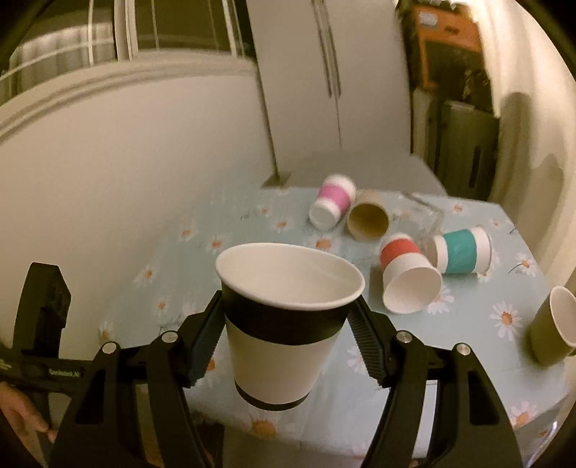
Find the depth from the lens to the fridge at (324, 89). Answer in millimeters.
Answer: It's 1206 millimeters away.
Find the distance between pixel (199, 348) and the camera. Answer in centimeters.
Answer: Close to 7.5 centimeters.
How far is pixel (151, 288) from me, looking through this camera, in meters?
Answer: 0.340 meters from the camera.
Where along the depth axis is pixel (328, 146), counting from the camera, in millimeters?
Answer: Depth: 1459 millimeters.
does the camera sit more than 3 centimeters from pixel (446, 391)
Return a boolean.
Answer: True
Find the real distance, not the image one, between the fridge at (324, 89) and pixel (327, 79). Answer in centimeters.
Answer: It's about 7.6 centimeters.
